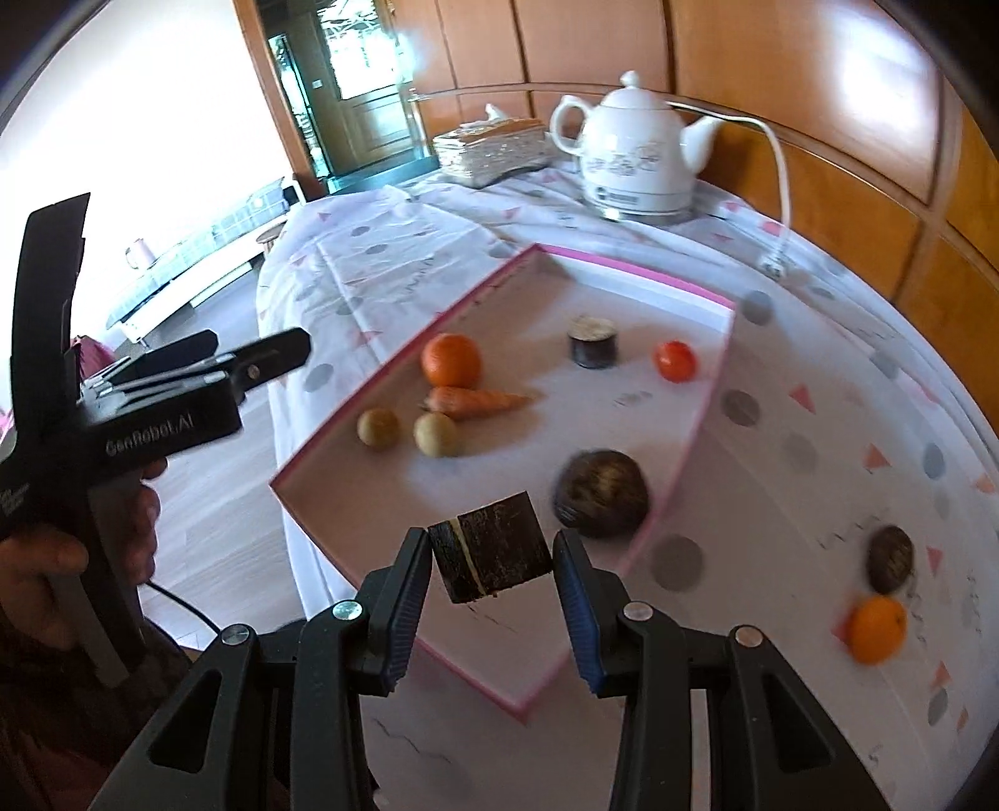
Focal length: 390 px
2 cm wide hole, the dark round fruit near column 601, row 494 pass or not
no
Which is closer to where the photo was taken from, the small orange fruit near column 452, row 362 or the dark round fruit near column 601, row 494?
dark round fruit
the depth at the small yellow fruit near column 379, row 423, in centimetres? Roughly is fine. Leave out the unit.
23
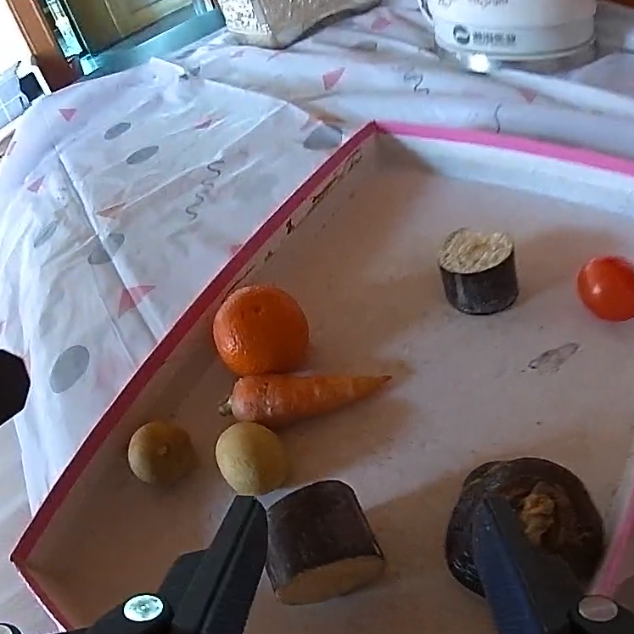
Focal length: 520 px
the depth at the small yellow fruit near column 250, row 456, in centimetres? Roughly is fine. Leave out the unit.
18
